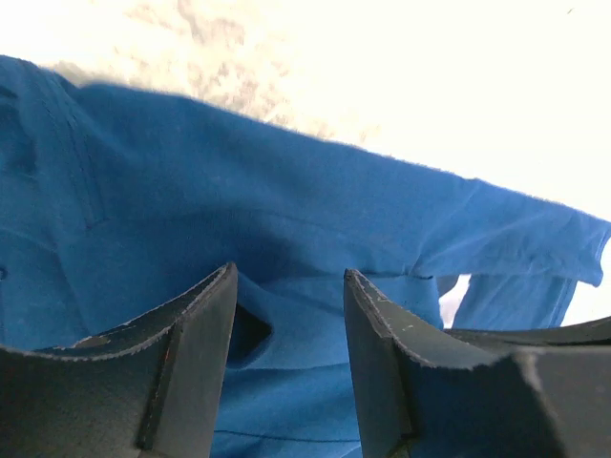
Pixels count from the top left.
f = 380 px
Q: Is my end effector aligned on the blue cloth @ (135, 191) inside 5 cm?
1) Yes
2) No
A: 2
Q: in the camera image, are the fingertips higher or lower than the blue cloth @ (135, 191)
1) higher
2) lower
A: 2
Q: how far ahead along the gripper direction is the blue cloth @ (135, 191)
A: 1.9 cm.
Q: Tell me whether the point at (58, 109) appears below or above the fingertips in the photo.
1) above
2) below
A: 1
